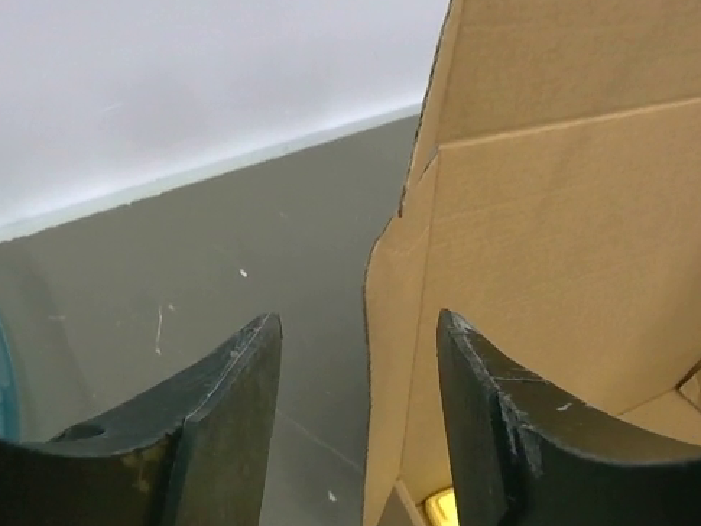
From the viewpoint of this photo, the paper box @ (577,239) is 0.243 m away.
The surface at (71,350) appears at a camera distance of 0.382 m.
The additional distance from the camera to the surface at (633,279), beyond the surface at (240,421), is 0.185 m.
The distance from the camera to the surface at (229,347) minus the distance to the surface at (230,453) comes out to 0.022 m.
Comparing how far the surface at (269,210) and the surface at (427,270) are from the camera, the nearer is the surface at (427,270).
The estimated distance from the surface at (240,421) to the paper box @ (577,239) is 0.188 m.
